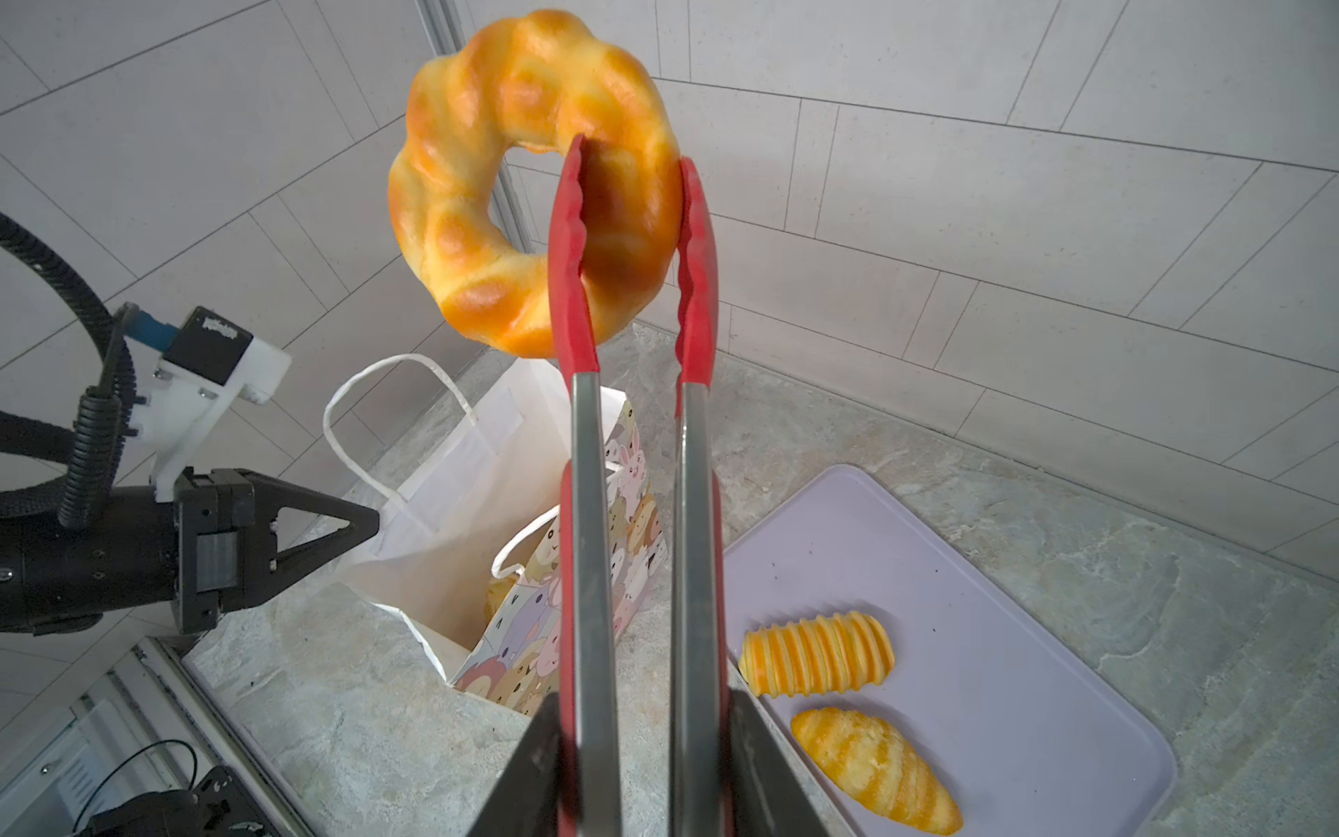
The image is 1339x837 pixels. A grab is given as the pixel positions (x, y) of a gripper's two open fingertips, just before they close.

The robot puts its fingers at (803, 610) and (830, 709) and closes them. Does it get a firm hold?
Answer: Yes

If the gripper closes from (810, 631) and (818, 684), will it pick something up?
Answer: No

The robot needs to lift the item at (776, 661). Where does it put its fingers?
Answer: [[799, 612], [826, 708]]

